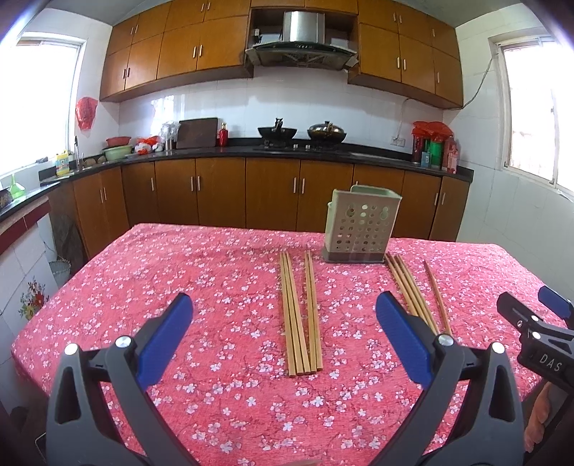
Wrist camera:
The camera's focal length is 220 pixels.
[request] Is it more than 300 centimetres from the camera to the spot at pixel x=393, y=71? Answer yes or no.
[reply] No
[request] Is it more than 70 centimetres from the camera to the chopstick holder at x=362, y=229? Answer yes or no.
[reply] No
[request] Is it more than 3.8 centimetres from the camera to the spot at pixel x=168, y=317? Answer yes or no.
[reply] Yes
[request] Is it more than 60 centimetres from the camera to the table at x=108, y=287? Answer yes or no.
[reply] No
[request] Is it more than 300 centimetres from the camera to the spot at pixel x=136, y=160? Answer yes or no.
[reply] No
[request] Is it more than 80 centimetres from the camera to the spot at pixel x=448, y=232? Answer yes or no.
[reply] Yes
